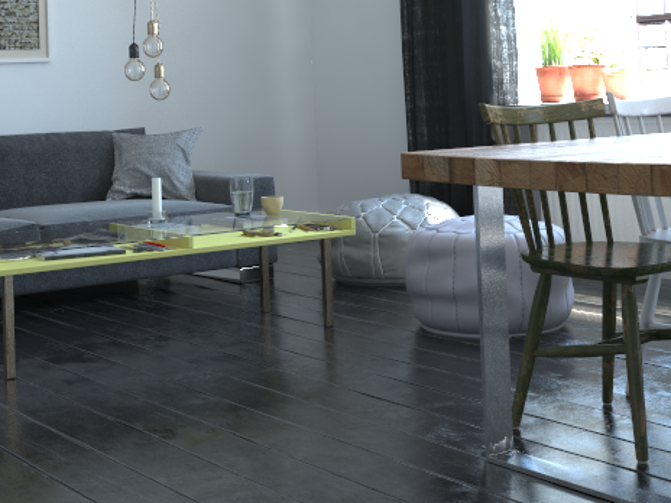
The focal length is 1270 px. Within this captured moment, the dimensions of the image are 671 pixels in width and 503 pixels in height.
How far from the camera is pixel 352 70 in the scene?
715cm

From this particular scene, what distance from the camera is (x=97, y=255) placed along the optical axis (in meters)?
4.22

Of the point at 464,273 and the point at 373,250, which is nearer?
the point at 464,273

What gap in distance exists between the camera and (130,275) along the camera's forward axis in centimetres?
557

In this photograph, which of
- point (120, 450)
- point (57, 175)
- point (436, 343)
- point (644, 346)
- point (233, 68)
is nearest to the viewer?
point (120, 450)

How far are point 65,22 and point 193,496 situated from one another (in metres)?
4.12

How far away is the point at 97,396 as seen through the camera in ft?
12.5

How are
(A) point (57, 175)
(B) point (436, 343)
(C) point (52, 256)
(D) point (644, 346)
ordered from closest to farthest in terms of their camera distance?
(D) point (644, 346)
(C) point (52, 256)
(B) point (436, 343)
(A) point (57, 175)

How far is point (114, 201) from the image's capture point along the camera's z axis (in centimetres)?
596

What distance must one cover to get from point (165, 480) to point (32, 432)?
595 millimetres

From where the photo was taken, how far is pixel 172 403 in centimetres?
373

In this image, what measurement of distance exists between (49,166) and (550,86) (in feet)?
8.02

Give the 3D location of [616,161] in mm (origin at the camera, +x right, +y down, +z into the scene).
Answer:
(564, -184, 2605)

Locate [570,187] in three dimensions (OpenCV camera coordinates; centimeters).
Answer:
(48, -13, 266)

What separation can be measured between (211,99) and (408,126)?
1.18 meters

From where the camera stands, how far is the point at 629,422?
343 cm

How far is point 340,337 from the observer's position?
4628 millimetres

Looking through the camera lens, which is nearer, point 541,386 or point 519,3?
point 541,386

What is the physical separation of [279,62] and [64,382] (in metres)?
3.64

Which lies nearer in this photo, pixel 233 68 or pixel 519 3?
pixel 519 3

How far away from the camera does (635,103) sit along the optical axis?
3752 mm

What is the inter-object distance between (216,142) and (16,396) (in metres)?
3.42

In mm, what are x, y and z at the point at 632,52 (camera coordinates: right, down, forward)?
(1433, -956, 6162)
